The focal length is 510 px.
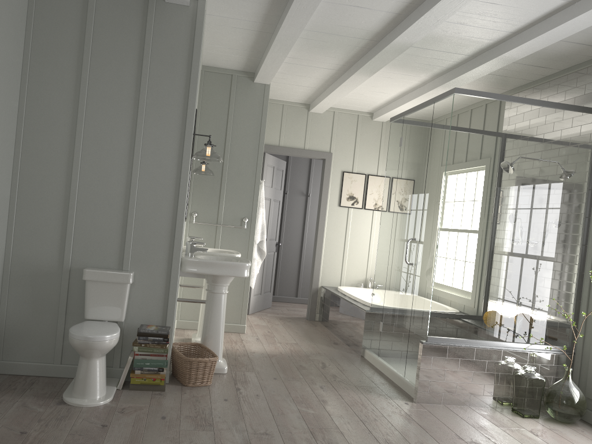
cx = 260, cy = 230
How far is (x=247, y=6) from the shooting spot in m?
3.74

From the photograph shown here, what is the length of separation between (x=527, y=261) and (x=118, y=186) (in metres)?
3.11

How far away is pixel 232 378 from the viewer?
3917 millimetres

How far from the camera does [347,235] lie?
6689 mm

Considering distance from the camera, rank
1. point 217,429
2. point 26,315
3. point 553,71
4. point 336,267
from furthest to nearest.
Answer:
point 336,267 > point 553,71 > point 26,315 > point 217,429

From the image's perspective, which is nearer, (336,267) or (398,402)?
(398,402)

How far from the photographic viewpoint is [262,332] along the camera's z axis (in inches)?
223

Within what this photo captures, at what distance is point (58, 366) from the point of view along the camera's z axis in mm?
3546

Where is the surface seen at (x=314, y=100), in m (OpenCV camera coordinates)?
(0.67, -1.61, 6.34)

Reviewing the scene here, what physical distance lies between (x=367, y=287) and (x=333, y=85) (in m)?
2.70

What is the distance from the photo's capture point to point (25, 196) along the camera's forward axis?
3.49 meters

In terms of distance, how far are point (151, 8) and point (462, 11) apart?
6.99 feet

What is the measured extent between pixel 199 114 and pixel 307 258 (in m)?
3.38

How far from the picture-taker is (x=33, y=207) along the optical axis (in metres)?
3.50

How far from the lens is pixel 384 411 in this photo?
3.54 meters

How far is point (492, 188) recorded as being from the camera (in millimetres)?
3862

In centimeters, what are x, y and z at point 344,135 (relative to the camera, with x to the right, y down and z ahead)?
(110, -123, 665)

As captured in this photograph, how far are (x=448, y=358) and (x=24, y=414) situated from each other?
9.48 feet

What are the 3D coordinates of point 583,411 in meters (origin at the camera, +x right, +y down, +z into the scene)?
(2.29, 1.29, 3.62)

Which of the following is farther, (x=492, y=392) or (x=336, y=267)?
(x=336, y=267)

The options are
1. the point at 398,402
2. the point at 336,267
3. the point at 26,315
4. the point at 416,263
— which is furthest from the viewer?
the point at 336,267

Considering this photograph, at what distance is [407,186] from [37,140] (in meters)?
2.97

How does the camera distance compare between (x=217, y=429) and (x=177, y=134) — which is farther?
(x=177, y=134)
